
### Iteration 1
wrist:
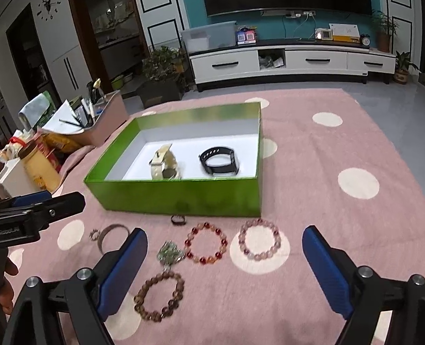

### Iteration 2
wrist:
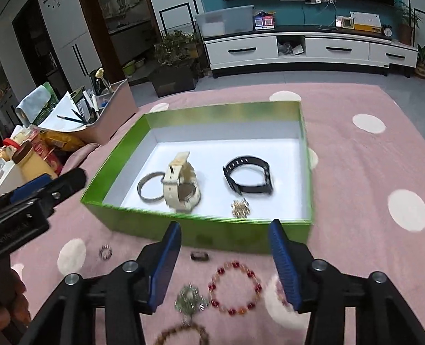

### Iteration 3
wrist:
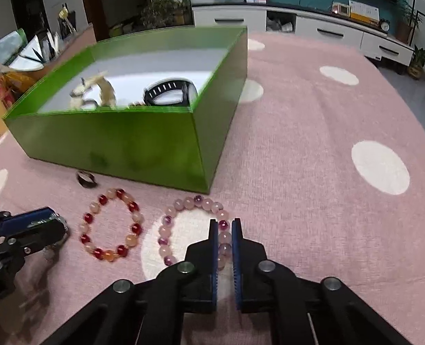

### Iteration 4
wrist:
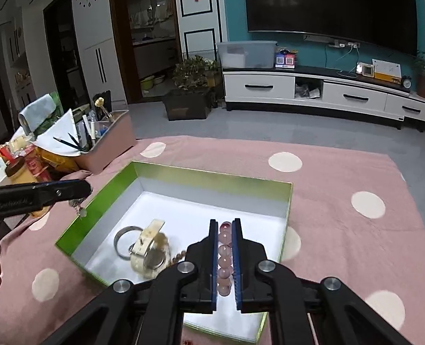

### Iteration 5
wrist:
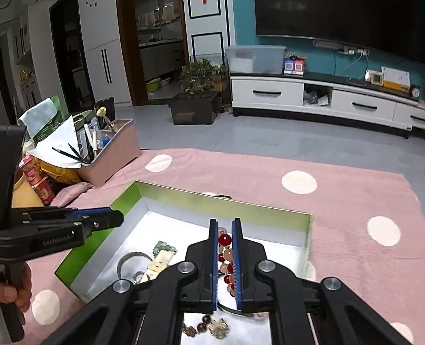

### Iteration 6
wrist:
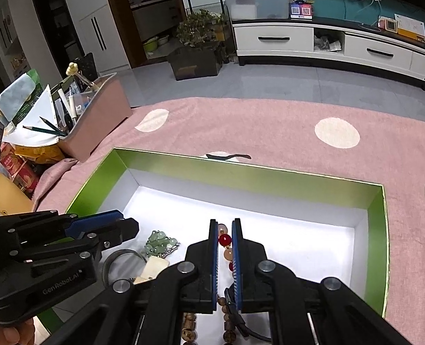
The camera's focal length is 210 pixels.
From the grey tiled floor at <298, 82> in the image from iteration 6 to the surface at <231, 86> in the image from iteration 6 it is 18.3 in.
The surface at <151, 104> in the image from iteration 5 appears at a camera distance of 99.5 in.
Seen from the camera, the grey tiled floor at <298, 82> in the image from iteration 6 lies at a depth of 49.9 in.
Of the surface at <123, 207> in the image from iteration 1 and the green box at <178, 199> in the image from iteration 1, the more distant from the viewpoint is the surface at <123, 207> in the image from iteration 1.
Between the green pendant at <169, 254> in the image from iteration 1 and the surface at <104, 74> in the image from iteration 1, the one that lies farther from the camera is the surface at <104, 74> in the image from iteration 1.
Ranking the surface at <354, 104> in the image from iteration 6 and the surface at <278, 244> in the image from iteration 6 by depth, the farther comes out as the surface at <354, 104> in the image from iteration 6.
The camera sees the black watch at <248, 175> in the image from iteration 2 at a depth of 11.8 in.
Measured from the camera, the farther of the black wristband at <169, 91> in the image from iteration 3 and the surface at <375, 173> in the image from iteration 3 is the black wristband at <169, 91> in the image from iteration 3.
